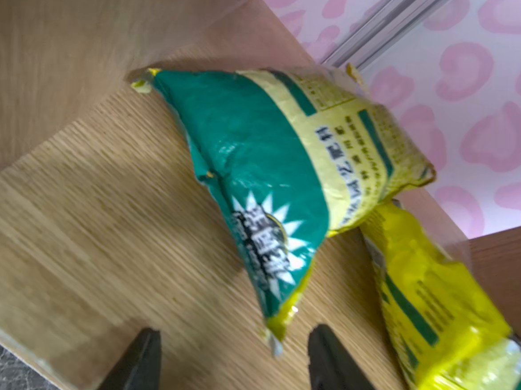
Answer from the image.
how far ahead along the gripper direction is the yellow-and-green fertilizer bag @ (301,153)
I need it in cm.
Answer:
4.2 centimetres.
Give the vertical distance between the gripper's pointing direction and the yellow-and-green fertilizer bag @ (301,153) in the hand-mounted camera view. I need it in cm.
Answer:
4.4 centimetres up in the tool frame.
